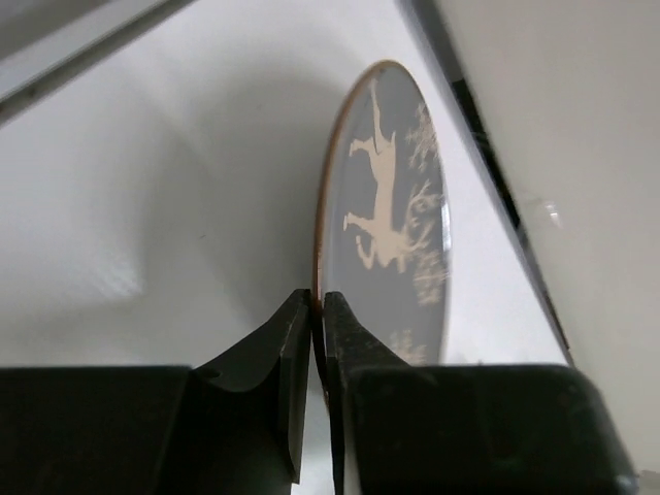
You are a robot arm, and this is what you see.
What is the distance between the camera and the spot at pixel [274, 306]? [m] Answer: 0.199
nearer the camera? the spot at pixel [447, 225] or the spot at pixel [133, 296] Answer: spot at pixel [133, 296]
Which sits further from the lens, the spot at pixel [250, 175] or the spot at pixel [603, 121]? Answer: spot at pixel [603, 121]
I'd like the distance from the camera to the spot at pixel [70, 92]. [m] Answer: 0.144
Give me the range from the camera to the spot at pixel [208, 223]. [m] Answer: 0.179
Please determine how far apart the spot at pixel [447, 225] and the spot at pixel [208, 223] are. [m] Answer: 0.193
